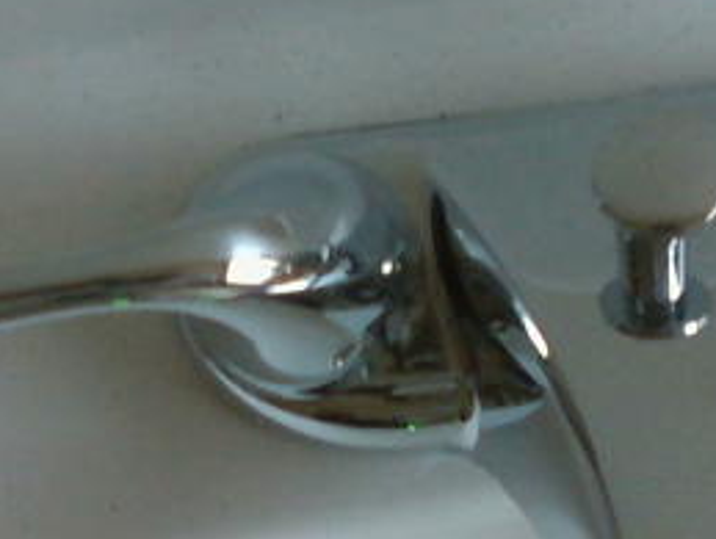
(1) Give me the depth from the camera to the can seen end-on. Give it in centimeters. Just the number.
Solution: No can seen end-on in view.
